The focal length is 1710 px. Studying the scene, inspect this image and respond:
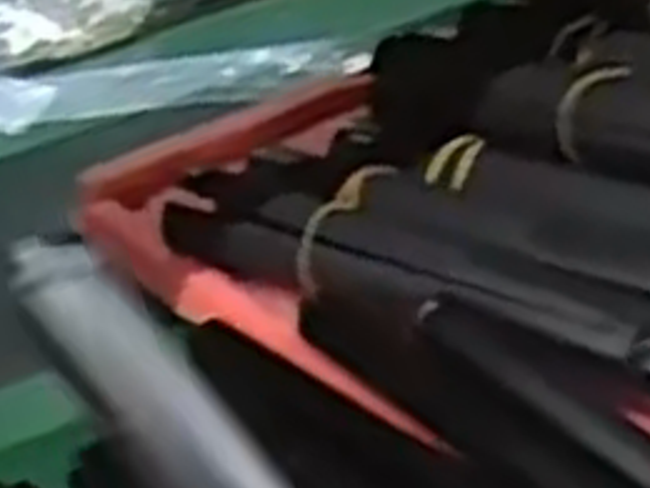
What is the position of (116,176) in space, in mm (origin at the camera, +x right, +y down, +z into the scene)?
(-104, -34, 853)

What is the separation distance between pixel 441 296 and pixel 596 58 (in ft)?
0.544

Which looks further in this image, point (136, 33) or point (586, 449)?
point (136, 33)

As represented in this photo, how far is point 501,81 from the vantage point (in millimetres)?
767

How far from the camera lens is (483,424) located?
2.067 ft

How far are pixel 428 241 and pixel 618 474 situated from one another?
149 millimetres

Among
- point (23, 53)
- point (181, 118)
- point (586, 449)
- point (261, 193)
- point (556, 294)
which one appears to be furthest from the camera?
point (23, 53)

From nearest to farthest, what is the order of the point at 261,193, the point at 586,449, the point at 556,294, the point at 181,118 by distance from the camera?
the point at 586,449
the point at 556,294
the point at 261,193
the point at 181,118

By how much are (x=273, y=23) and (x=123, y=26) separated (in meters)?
0.091

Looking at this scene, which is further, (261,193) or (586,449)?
(261,193)

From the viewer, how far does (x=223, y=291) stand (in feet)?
2.447

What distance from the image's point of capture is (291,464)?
607mm

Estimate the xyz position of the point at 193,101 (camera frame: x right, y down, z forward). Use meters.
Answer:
(-0.072, -0.078, 0.938)

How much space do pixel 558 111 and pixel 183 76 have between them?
286mm

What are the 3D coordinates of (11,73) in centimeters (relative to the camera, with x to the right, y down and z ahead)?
(-18.4, -10.0, 99.7)

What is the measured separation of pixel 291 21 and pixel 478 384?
42.8 cm

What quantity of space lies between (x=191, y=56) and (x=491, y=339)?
0.396 metres

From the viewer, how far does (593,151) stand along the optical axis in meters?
0.745

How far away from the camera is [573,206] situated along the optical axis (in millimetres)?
717

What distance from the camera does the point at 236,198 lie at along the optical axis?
767 millimetres

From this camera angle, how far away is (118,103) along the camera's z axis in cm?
96.0

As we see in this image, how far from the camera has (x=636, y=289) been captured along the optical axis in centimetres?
67.8

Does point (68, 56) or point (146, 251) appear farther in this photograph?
point (68, 56)
